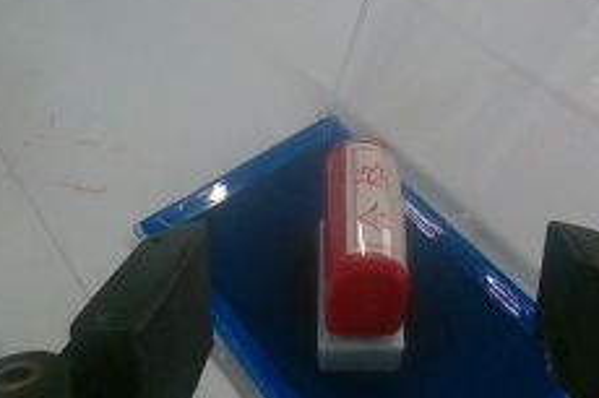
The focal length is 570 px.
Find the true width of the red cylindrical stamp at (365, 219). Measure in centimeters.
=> 1.8 centimeters
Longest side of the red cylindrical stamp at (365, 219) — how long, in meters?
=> 0.050 meters
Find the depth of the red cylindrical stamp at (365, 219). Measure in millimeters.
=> 131 millimeters
